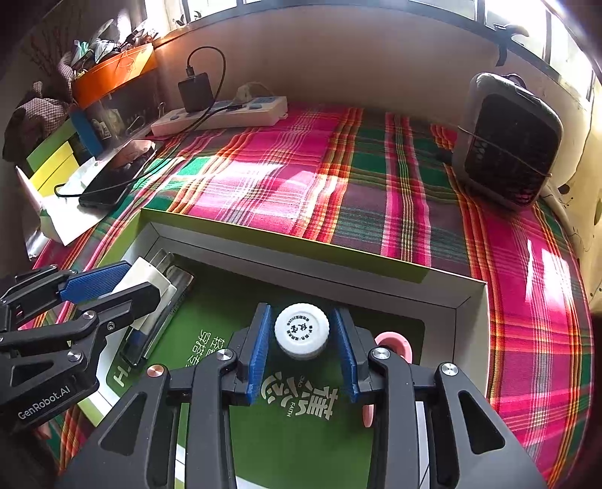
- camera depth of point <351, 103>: 337 mm
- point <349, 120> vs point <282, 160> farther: point <349, 120>
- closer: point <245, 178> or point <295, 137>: point <245, 178>
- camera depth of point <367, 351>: 81 mm
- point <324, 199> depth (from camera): 190 mm
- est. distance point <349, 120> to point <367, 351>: 320 mm
